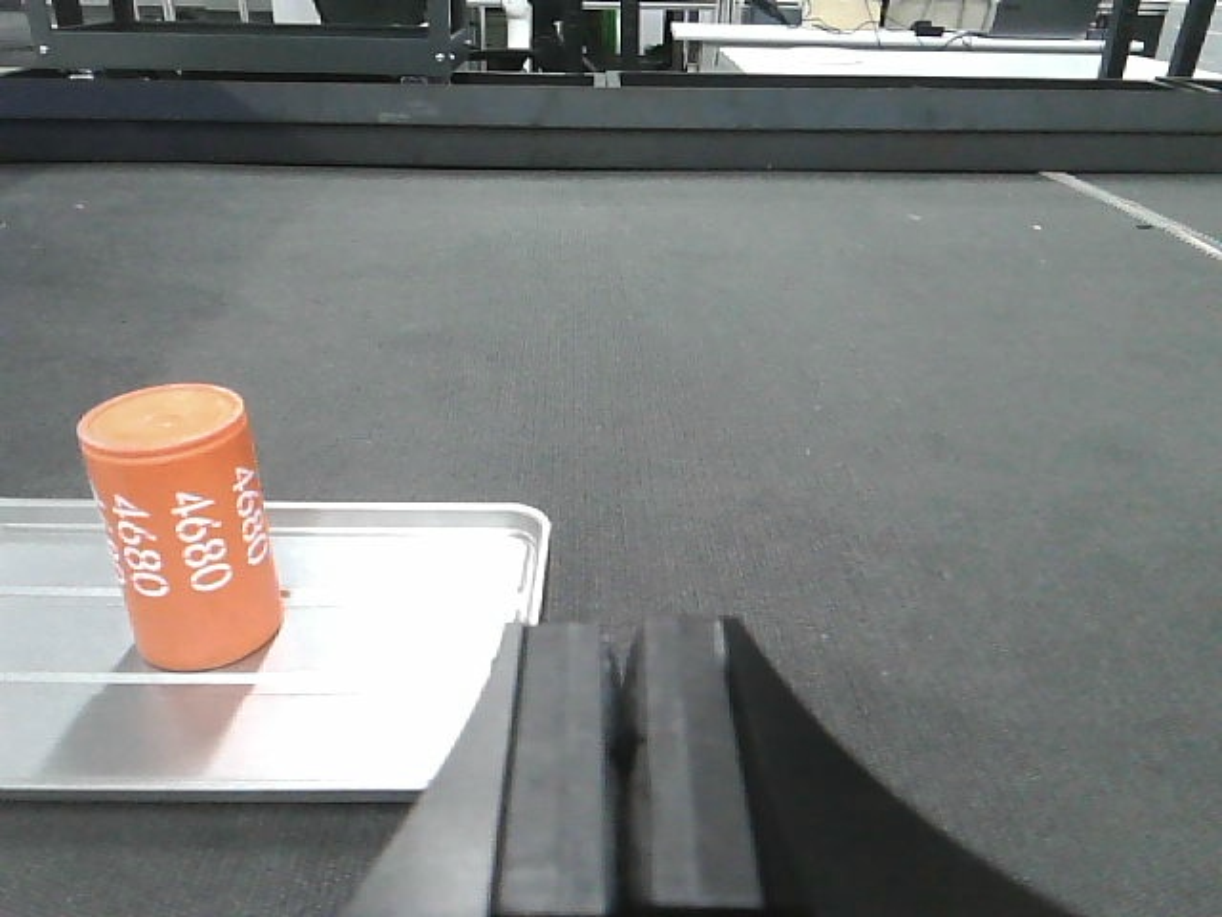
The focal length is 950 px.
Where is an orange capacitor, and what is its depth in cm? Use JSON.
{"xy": [172, 467], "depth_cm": 27.8}
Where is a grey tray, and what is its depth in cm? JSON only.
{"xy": [350, 707], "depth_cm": 29.6}
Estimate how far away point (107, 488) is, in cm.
28.1
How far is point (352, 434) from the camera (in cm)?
45.5
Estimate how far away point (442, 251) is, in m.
0.696
